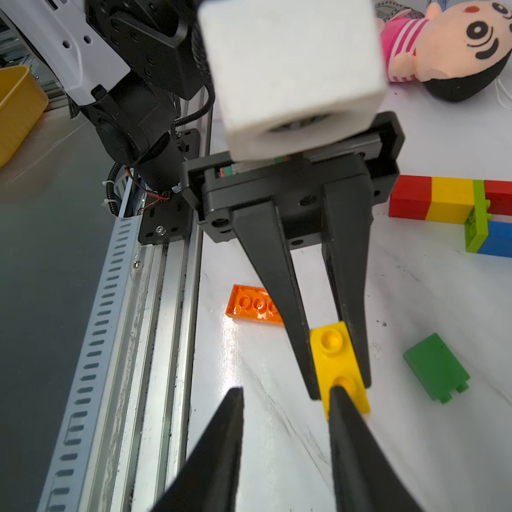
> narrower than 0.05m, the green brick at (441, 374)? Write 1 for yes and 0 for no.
1
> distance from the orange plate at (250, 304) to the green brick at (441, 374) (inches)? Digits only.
7.0
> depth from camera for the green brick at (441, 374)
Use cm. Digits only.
22.8
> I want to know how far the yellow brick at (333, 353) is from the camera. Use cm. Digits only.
10.3
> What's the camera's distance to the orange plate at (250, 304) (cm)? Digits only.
29.4
